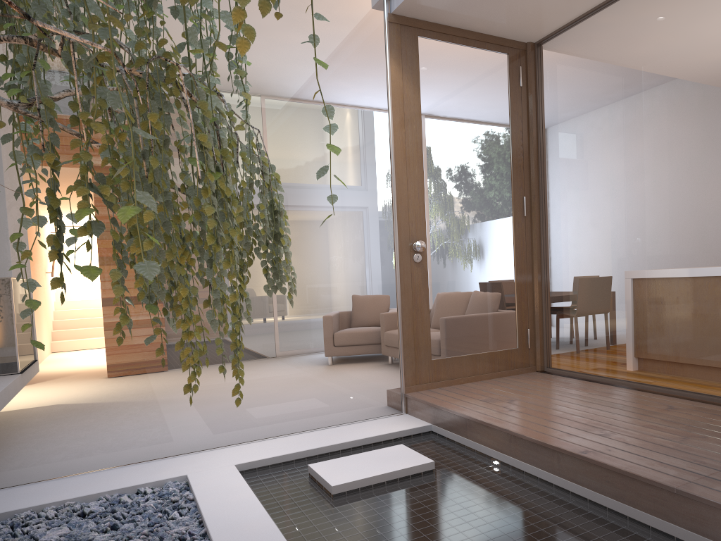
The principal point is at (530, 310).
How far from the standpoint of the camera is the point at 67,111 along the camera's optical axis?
2890mm

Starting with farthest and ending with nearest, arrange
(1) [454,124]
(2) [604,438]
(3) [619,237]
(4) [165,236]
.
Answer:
(1) [454,124]
(3) [619,237]
(2) [604,438]
(4) [165,236]

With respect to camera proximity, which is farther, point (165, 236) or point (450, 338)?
point (450, 338)

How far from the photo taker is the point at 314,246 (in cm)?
358

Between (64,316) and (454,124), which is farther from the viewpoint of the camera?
(454,124)

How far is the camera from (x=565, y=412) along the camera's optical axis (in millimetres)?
3202

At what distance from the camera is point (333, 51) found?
11.8 feet

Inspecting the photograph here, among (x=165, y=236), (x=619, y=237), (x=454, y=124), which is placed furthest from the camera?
(x=454, y=124)

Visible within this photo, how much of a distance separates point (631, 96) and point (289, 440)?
113 inches

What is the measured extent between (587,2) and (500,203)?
4.65ft

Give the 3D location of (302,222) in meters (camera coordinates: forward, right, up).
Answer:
(3.54, -1.35, 0.52)

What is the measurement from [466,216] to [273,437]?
1878mm

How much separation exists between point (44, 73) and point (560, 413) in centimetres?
250

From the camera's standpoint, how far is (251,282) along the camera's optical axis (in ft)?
11.1

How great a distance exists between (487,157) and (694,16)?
1648mm

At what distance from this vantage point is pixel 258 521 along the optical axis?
2271 millimetres

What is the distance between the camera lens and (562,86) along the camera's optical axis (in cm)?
418

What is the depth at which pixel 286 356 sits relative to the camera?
3.51 metres

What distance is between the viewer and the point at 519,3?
12.3ft

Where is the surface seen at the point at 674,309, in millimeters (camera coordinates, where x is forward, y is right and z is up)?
(3466, 865, 6)

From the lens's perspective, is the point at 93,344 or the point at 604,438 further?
the point at 93,344

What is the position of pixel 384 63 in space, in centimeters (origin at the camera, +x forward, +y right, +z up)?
(379, -95, 158)

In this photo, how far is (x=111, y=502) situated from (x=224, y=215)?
2.22 meters
